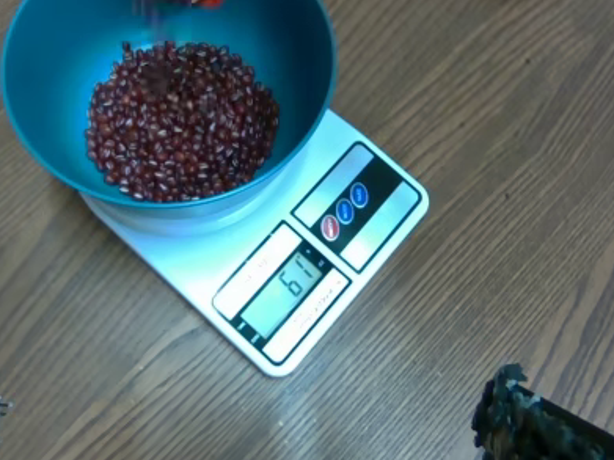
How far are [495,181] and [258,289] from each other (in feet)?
0.588

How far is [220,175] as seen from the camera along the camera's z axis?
28.8 cm

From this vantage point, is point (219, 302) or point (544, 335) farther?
point (544, 335)

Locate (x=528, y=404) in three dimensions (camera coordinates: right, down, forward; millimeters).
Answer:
(36, 28, 88)

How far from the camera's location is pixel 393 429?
30.2 cm

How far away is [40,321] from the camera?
294mm

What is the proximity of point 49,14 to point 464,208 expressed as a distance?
0.278m

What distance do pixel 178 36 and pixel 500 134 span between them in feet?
0.752

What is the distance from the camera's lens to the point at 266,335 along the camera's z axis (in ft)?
0.959

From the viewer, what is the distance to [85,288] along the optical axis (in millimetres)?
304

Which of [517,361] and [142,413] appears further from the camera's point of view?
[517,361]

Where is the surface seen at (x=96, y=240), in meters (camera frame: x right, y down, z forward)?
(-0.135, 0.007, 0.314)

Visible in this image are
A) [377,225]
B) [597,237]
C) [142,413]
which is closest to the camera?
[142,413]

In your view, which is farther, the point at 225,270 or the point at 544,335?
the point at 544,335

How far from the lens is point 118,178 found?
27.9 centimetres

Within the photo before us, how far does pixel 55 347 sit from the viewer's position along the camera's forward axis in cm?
29.1

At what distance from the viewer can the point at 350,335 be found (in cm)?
31.6

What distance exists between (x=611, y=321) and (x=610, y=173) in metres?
0.102

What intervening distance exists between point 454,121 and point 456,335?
0.486 ft

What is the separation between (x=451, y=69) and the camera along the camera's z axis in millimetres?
384

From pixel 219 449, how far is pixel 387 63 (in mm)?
285

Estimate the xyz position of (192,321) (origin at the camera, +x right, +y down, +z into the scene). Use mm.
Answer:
(-70, 56, 306)

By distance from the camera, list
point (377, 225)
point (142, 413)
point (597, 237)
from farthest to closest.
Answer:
point (597, 237), point (377, 225), point (142, 413)
